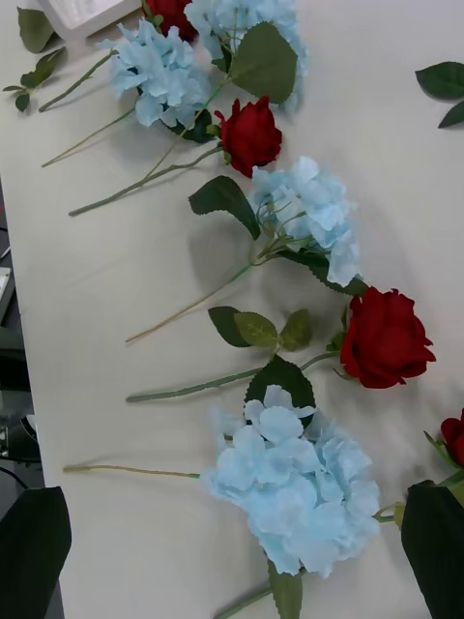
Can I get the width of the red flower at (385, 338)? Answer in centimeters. 7.4 centimeters
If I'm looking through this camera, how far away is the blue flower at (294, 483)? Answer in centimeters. 25.5 centimeters
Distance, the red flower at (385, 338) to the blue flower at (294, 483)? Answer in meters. 0.141 meters
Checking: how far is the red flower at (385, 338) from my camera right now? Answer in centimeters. 31.6 centimeters
